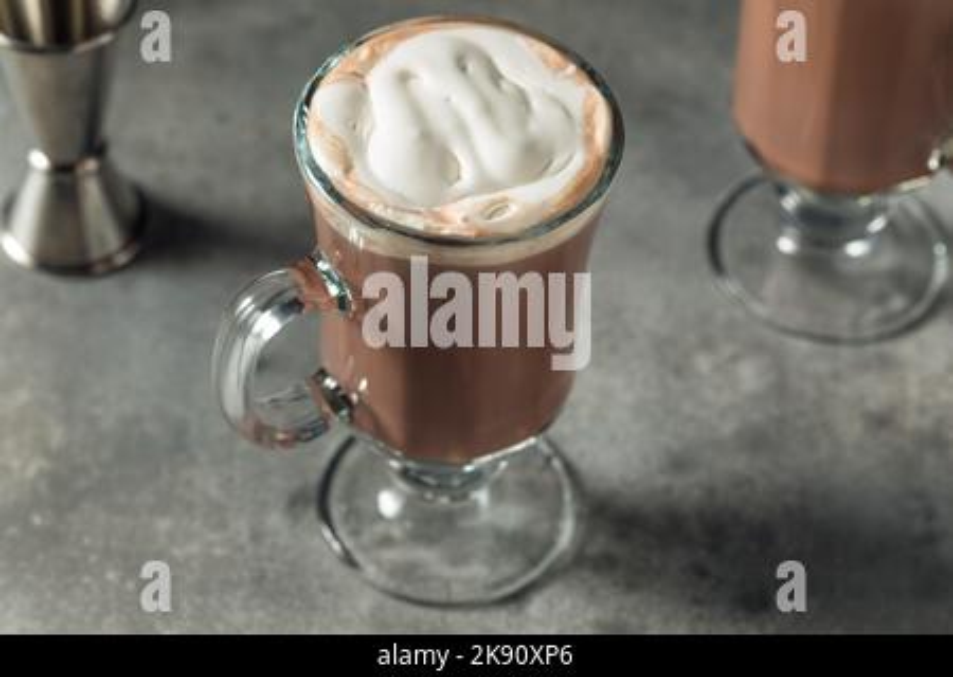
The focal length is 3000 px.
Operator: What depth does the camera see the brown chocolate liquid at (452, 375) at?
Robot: From where the picture was taken, the brown chocolate liquid at (452, 375) is about 732mm away.
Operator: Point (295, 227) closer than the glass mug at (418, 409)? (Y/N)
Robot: N
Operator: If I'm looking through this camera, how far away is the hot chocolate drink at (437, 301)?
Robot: Measured from the camera, the hot chocolate drink at (437, 301) is 713mm away.
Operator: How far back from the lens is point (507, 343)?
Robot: In camera coordinates, point (507, 343) has a depth of 729mm.
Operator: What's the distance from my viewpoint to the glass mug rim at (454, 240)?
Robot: In this image, the depth of the glass mug rim at (454, 240) is roughly 696mm.
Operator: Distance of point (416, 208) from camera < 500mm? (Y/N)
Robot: N
